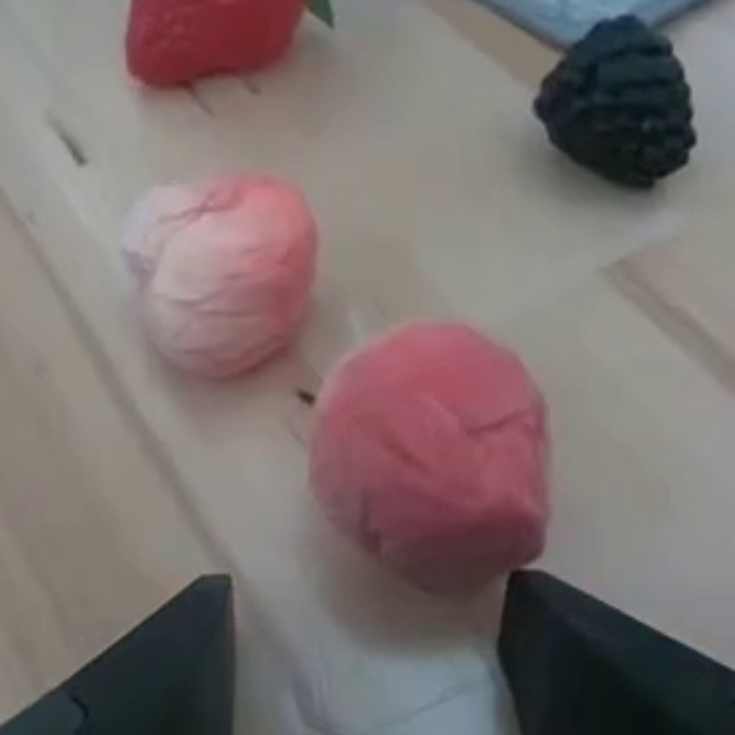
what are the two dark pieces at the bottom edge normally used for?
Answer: gripping and picking things up
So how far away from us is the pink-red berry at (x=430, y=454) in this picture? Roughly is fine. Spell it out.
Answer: Four inches.
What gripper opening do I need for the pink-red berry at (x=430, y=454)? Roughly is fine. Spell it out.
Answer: One inch.
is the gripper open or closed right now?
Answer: it's open
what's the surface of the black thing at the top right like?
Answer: bumpy all over
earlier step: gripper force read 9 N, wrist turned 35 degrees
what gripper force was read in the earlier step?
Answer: the gripper force read 9 N.
